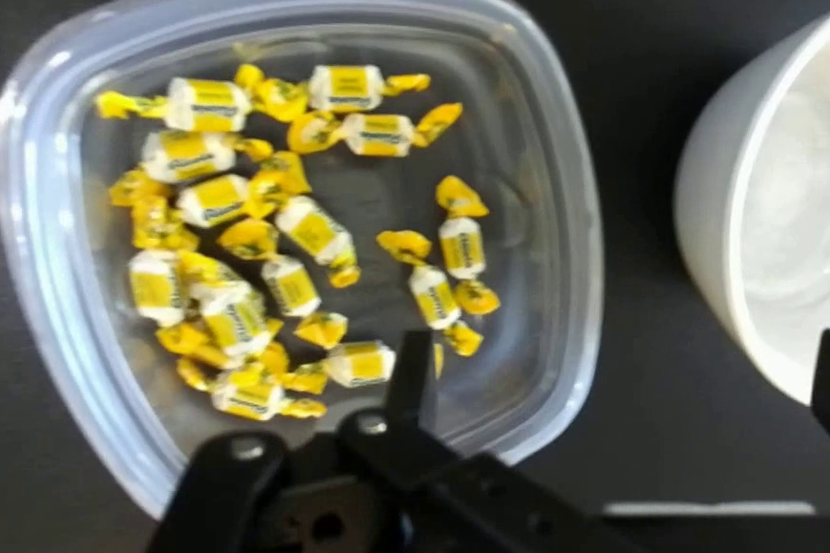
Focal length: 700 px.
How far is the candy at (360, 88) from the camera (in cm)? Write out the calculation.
Physical size ≈ 4.2 cm
Edges: (308, 89), (427, 87)
Apparent size = √((427 - 308)² + (89 - 87)²) = 119 px
Depth = focal length × physical size / apparent size = 700 × 4.2 / 119 = 24.7 cm
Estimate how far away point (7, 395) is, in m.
0.245
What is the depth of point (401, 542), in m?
0.111
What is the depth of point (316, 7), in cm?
20.8
